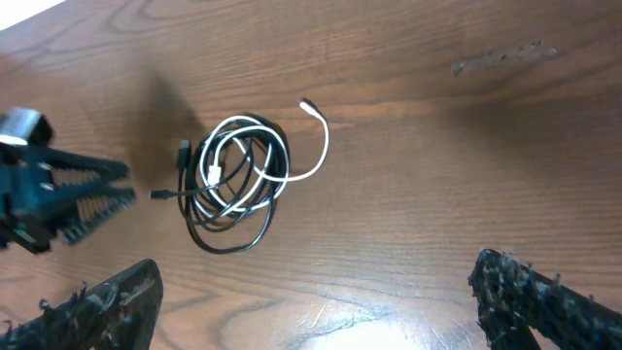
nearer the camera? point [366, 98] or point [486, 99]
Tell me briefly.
Point [486, 99].

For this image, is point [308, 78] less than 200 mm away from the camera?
No.

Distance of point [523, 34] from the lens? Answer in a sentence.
Its depth is about 281 mm.

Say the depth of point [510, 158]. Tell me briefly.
Approximately 268 mm.

